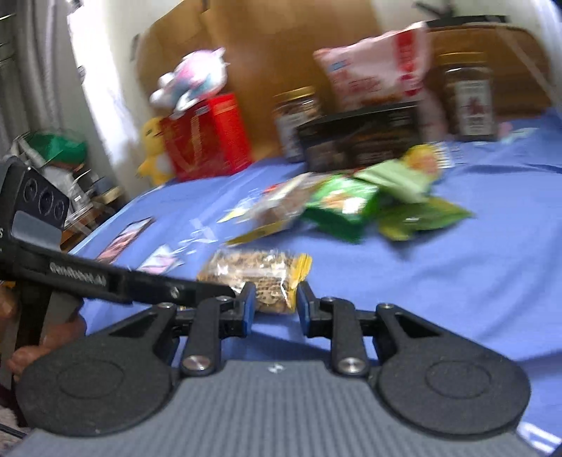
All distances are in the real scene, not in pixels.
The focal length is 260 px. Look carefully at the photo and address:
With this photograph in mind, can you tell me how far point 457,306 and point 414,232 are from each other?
92 millimetres

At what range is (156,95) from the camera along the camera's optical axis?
23.61 inches

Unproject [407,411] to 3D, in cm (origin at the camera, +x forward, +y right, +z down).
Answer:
(3.7, 2.7, 3.7)

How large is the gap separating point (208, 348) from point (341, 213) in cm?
19.5

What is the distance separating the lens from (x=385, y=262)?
0.656 feet

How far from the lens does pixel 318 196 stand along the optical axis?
0.872 ft

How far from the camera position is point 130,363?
0.167 feet

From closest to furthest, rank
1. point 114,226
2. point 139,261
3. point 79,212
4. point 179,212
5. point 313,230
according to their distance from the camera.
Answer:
point 313,230
point 139,261
point 179,212
point 114,226
point 79,212

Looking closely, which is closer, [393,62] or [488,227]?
[488,227]

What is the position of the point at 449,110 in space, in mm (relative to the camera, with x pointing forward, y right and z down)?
(369, 325, -215)

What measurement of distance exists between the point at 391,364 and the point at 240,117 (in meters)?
0.697

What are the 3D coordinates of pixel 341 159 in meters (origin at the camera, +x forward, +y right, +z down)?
(0.391, 0.105, -0.105)

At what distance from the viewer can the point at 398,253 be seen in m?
0.202

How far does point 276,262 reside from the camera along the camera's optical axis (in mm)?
163

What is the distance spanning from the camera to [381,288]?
0.587ft

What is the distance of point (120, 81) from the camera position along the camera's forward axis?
30.11 inches

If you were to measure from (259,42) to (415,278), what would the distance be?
0.614 m

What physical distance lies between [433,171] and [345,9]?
1.366 feet

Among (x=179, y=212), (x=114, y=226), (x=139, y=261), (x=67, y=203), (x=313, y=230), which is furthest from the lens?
(x=114, y=226)

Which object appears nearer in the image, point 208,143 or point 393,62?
point 393,62

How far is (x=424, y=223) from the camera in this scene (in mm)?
202

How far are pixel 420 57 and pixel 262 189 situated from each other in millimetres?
392

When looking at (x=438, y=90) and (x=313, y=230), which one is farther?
(x=438, y=90)
